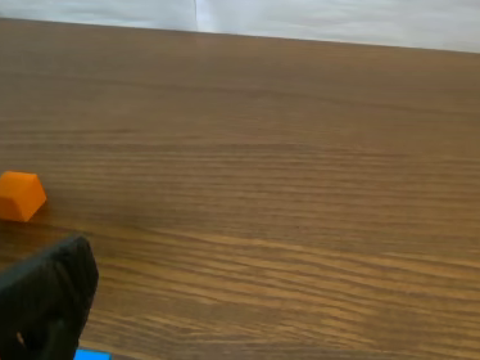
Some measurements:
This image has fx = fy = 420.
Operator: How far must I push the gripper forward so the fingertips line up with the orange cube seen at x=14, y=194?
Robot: About 176 mm, forward only.
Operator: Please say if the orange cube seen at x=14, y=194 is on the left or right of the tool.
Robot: Left, judging by the image.
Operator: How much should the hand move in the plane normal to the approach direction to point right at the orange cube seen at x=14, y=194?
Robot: You'd move 215 mm left and 115 mm down.
